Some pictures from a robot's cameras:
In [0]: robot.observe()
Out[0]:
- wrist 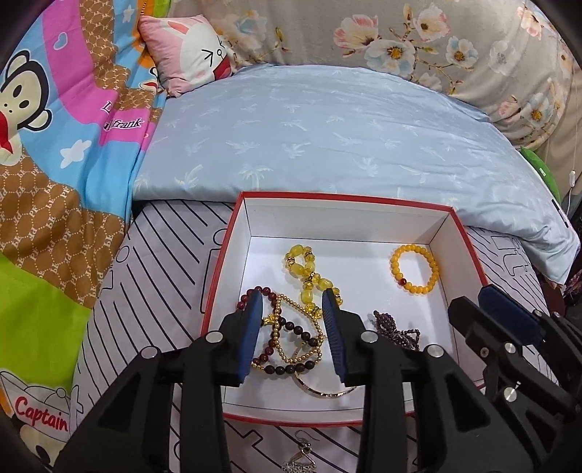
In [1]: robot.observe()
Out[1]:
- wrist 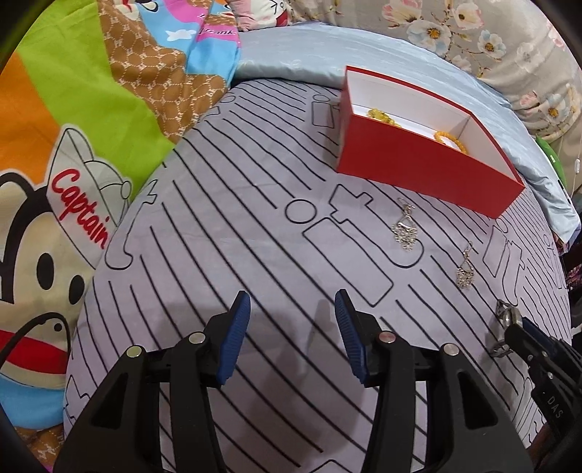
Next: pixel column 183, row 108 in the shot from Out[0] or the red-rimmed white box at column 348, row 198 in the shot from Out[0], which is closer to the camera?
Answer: The red-rimmed white box at column 348, row 198 in the shot from Out[0]
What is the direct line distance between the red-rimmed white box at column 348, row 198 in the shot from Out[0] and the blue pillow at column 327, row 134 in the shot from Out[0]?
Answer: ~0.195 metres
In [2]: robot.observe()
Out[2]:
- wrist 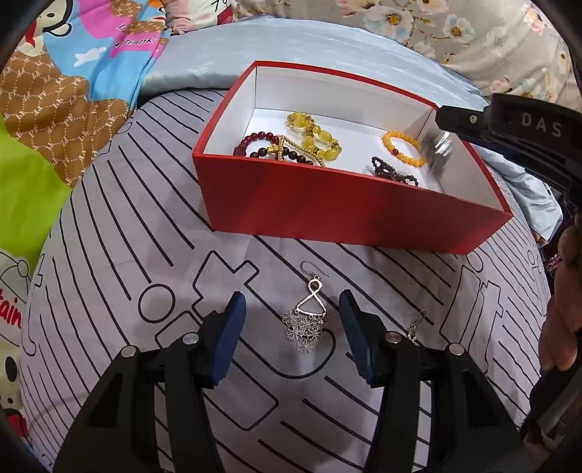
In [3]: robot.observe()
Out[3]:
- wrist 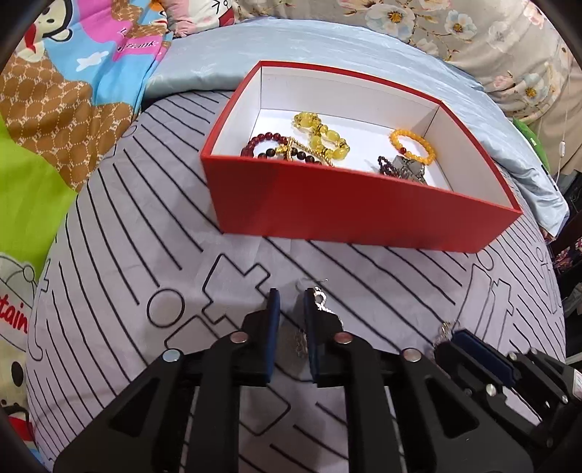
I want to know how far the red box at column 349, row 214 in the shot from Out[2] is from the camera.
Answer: ~0.125 metres
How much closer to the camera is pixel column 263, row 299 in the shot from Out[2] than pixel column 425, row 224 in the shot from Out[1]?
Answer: 0.055 metres
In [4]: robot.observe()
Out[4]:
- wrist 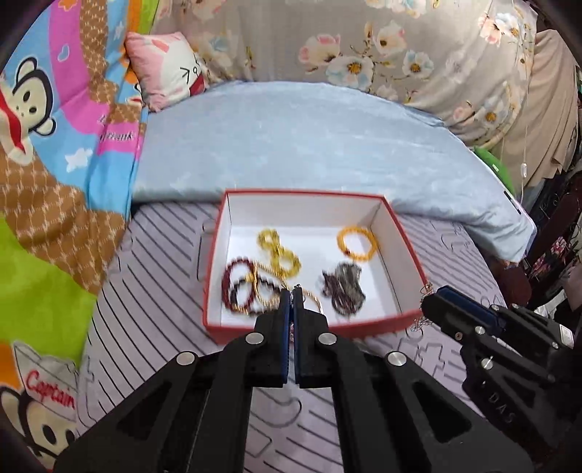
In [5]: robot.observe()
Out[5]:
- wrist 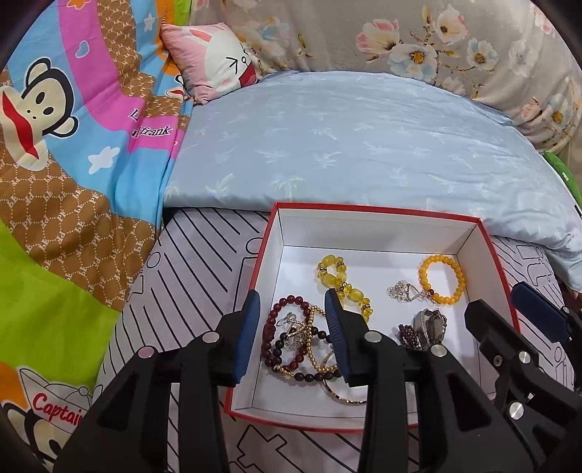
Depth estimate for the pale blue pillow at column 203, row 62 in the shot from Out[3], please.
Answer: ~0.252 metres
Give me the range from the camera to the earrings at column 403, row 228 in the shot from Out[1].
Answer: ~0.180 metres
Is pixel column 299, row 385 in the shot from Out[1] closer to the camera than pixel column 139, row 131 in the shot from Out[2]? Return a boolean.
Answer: True
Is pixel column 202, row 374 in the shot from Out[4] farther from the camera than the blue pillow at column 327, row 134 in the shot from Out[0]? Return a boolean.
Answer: False
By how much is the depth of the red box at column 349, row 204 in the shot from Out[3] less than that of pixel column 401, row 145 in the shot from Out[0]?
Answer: 0.229 metres
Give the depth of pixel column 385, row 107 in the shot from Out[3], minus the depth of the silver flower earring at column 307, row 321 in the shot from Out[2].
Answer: 0.098 metres
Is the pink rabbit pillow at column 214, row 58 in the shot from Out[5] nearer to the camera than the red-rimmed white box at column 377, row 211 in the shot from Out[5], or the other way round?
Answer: The red-rimmed white box
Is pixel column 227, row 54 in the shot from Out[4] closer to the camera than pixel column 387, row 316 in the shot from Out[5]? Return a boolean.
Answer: False
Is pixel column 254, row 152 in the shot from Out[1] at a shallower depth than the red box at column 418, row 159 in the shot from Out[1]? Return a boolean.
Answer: False
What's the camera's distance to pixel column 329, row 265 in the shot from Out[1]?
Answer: ~0.158 metres
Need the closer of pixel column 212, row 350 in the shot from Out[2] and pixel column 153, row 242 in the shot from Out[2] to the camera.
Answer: Pixel column 212, row 350 in the shot from Out[2]
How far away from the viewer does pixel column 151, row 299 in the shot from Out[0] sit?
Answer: ~0.194 metres
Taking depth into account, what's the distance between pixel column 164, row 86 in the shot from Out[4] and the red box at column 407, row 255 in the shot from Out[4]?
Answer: ~0.858 metres
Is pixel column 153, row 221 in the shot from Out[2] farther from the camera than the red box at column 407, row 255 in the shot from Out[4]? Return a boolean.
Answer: False
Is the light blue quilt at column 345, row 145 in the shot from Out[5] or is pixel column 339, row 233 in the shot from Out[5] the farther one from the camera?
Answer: The light blue quilt at column 345, row 145 in the shot from Out[5]
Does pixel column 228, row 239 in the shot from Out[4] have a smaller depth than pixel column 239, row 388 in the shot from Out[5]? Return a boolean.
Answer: False
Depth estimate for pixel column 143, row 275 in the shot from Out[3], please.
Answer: ~0.123 metres
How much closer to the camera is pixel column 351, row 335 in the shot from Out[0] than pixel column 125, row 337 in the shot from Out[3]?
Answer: 0.020 metres
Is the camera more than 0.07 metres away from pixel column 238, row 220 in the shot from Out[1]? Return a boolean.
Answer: True
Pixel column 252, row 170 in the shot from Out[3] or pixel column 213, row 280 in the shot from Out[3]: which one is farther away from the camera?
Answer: Pixel column 213, row 280 in the shot from Out[3]
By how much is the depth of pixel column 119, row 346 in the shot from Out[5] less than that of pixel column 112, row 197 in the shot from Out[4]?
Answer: 0.115 metres
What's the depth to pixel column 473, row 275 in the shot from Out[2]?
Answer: ~0.155 metres
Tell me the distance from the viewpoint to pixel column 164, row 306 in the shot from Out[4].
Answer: ~0.227 metres
